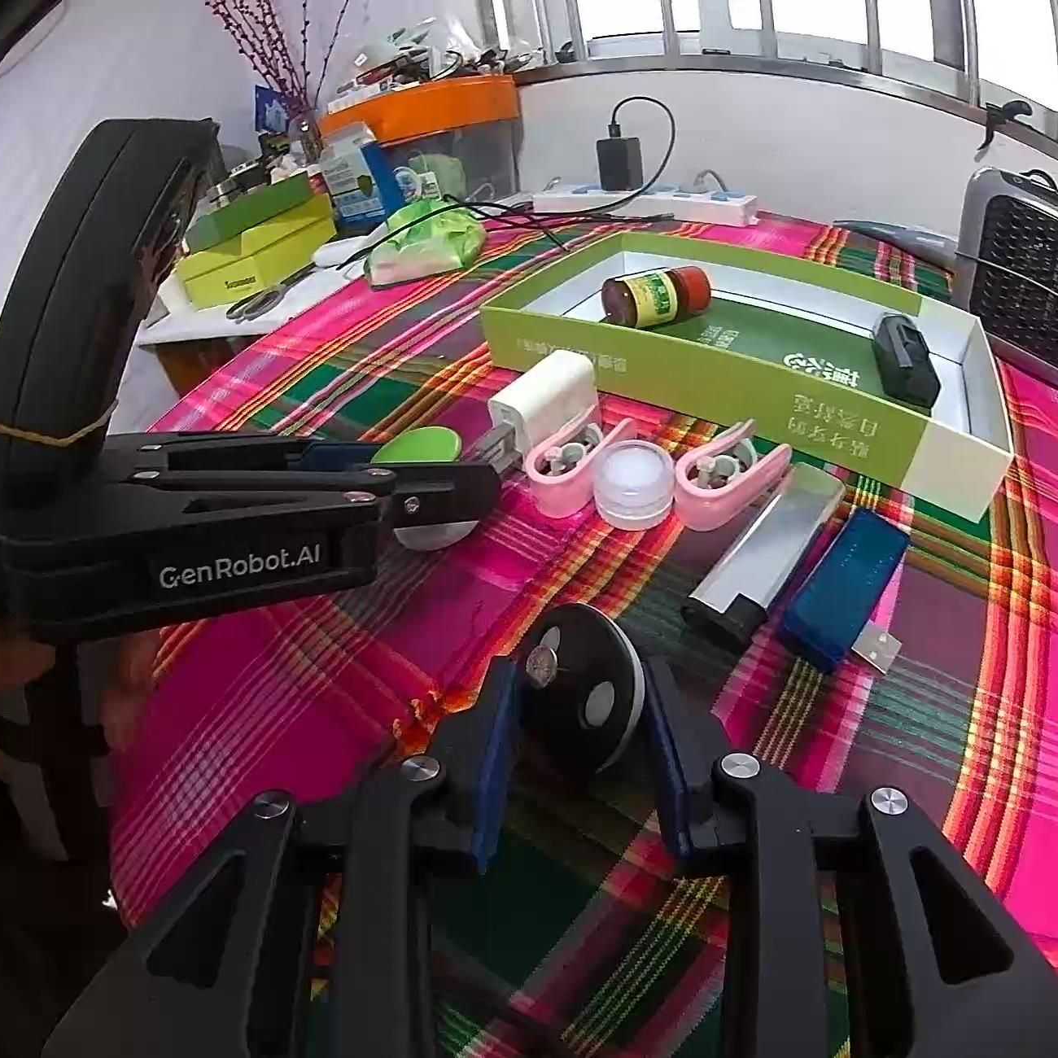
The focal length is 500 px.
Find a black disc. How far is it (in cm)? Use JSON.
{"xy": [585, 688], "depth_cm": 10.6}
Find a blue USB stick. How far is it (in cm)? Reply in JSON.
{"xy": [845, 587], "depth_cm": 12.6}
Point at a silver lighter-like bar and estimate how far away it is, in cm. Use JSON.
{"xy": [768, 554], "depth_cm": 14.2}
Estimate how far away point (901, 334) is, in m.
0.196
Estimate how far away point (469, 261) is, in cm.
37.4
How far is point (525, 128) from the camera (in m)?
0.583
